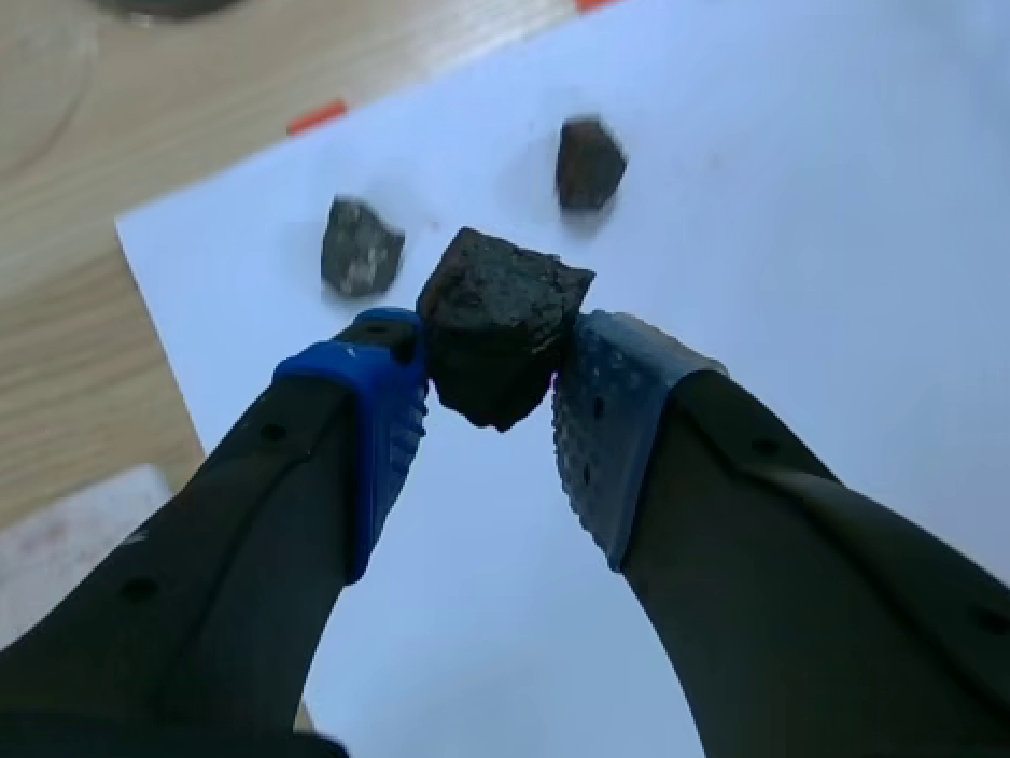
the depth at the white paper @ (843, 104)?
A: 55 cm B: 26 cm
B
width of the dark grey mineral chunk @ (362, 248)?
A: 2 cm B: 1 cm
A
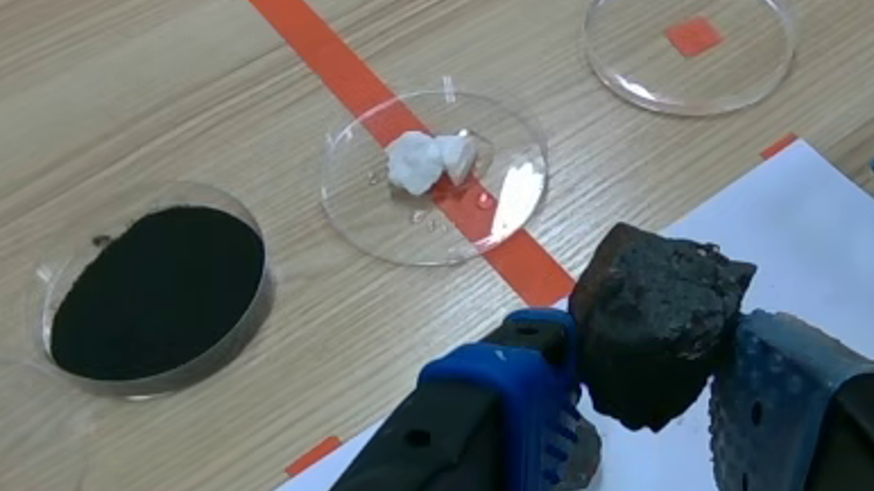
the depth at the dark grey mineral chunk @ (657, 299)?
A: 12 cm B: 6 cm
A
